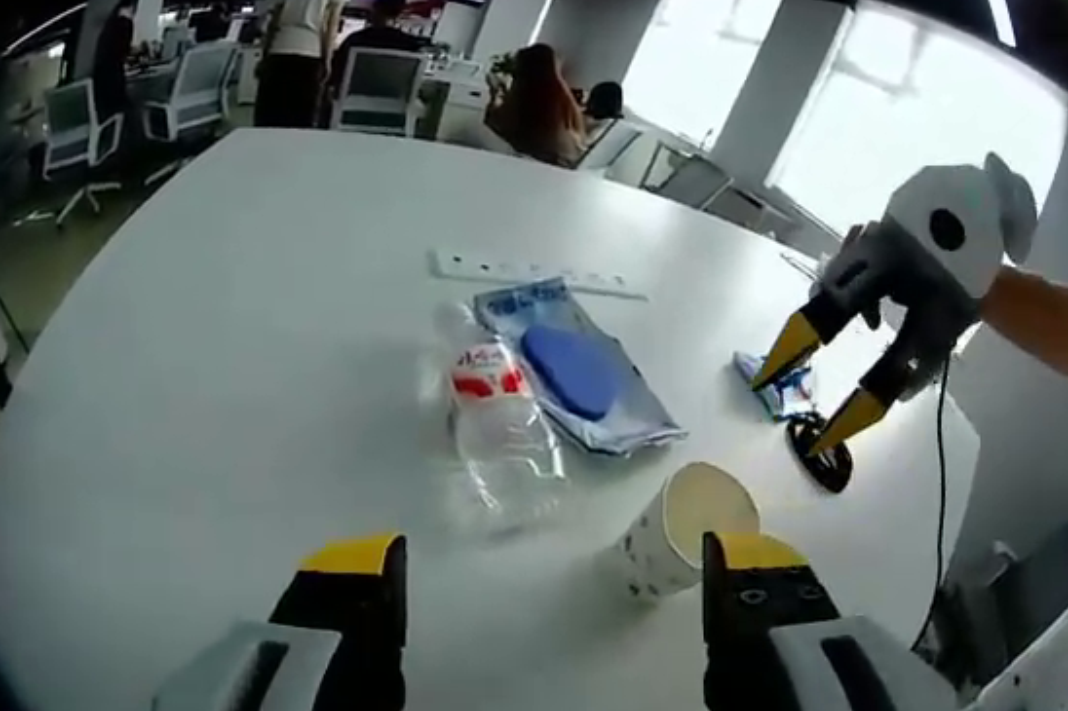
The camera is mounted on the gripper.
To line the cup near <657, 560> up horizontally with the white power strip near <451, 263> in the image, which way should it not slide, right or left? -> right
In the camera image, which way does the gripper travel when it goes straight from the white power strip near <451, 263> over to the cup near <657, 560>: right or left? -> right
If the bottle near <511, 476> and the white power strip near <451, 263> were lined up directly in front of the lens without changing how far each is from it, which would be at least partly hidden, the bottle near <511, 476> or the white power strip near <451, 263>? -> the white power strip
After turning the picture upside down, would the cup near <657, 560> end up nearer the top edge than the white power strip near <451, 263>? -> yes
